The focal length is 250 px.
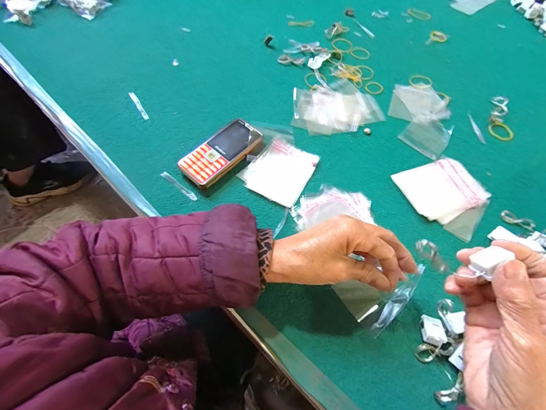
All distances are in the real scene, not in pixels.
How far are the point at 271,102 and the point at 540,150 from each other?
0.451m

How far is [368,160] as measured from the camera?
389mm

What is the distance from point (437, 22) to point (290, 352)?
0.731 m

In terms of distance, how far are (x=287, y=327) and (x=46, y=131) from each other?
3.242 ft

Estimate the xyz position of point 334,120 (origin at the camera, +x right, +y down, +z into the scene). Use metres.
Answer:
(0.103, -0.141, 0.421)

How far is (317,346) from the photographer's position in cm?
27.4

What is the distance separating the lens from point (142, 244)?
0.834 feet

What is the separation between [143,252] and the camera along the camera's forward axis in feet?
0.814

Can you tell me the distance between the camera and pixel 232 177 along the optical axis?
0.368 m

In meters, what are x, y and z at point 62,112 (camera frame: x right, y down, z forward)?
(-0.346, -0.152, 0.413)

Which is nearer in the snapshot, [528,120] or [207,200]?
[207,200]

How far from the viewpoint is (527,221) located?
34.5 cm

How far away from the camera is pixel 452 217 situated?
0.344 meters

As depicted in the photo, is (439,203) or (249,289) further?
(439,203)

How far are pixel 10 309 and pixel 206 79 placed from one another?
0.416 metres

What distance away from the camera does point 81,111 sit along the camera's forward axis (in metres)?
0.414

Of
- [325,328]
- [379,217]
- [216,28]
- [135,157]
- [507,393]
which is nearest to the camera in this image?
[507,393]

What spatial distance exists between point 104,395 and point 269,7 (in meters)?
0.708

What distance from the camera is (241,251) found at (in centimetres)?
23.1

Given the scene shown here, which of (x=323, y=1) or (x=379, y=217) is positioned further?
(x=323, y=1)

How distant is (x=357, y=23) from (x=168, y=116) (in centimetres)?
45.7

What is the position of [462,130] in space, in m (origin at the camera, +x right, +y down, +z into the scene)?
(0.315, -0.123, 0.419)

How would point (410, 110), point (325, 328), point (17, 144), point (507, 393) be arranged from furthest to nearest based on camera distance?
1. point (17, 144)
2. point (410, 110)
3. point (325, 328)
4. point (507, 393)
